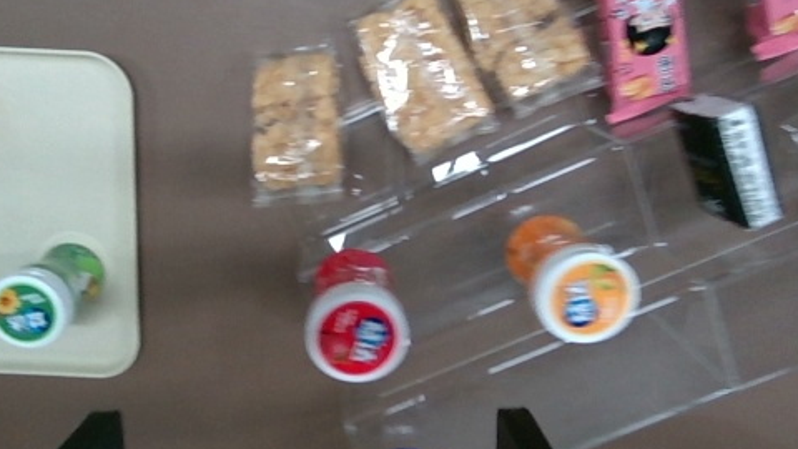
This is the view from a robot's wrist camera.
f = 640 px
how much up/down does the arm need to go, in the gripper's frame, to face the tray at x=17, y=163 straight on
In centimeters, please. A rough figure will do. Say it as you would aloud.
up: three centimetres

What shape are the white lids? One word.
Round

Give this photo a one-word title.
Snacks

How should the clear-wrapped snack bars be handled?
Grip gently to avoid crumbling them.

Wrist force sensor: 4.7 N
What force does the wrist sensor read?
It reads 4.7 N.

